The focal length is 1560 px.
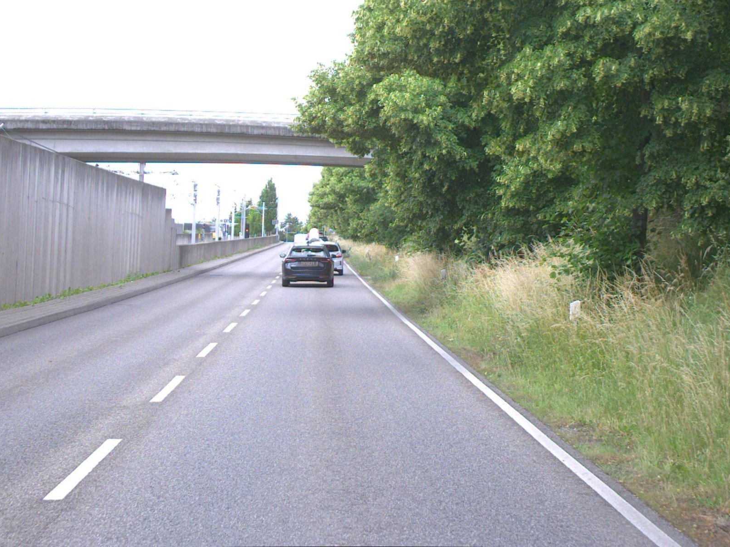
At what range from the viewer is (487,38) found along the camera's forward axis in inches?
832

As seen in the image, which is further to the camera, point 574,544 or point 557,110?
point 557,110

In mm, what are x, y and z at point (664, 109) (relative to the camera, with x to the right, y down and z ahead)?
(3727, -2024, 19466)

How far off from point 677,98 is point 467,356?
198 inches

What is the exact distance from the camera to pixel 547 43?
800 inches

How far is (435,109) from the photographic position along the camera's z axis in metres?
31.9

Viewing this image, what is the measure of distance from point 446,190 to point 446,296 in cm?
232

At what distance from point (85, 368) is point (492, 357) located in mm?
5896

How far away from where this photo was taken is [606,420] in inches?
555

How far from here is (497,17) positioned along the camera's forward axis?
67.5 feet

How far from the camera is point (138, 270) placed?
1927 inches

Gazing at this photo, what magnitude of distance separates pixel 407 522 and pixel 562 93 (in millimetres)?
11638

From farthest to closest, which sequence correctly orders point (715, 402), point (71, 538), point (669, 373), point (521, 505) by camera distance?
point (669, 373), point (715, 402), point (521, 505), point (71, 538)

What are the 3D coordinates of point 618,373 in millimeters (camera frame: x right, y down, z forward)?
(2667, 1042, 16477)

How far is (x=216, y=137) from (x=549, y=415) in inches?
2025

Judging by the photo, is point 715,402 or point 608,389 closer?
point 715,402

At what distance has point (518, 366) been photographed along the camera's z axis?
20.0 m

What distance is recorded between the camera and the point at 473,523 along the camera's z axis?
8.84 m

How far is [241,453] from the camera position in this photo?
11670 mm

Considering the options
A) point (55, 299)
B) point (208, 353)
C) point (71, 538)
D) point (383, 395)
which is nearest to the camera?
point (71, 538)

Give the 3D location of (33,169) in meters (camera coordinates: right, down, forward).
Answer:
(-6.67, -2.07, 31.39)

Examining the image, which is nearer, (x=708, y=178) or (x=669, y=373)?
(x=669, y=373)

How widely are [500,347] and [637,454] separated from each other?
1187 centimetres
